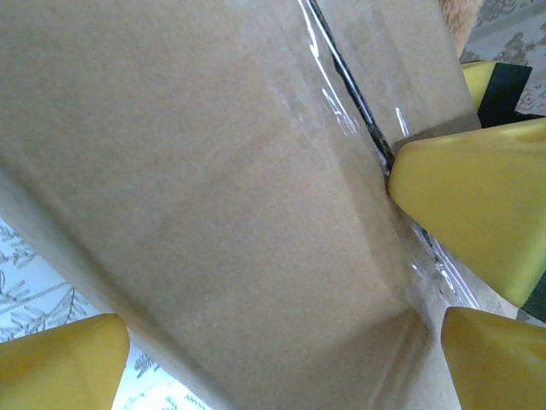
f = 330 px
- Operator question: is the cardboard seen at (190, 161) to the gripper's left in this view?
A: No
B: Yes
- B
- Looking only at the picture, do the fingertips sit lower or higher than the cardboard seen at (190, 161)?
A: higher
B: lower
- B
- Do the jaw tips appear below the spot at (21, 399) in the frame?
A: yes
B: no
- B
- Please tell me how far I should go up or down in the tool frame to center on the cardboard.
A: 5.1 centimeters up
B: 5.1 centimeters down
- A
